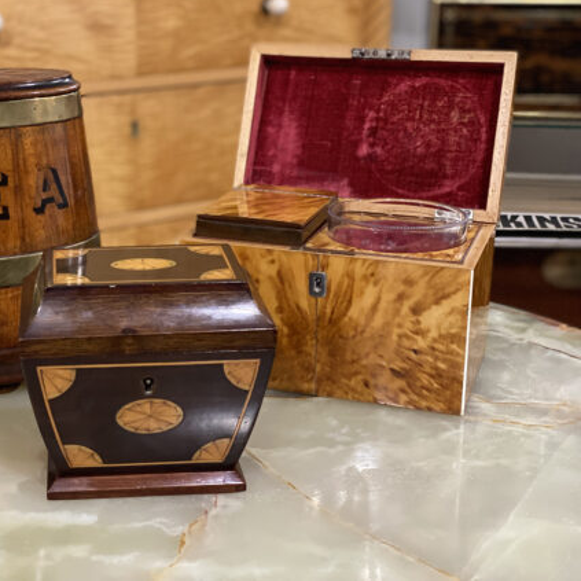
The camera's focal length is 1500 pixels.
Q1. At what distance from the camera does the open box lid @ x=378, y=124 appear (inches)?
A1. 47.4in

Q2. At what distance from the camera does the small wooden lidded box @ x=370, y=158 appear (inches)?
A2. 47.5in

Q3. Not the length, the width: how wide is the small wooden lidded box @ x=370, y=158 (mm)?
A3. 229mm

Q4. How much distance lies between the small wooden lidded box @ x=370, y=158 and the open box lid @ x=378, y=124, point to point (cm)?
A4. 2.8cm

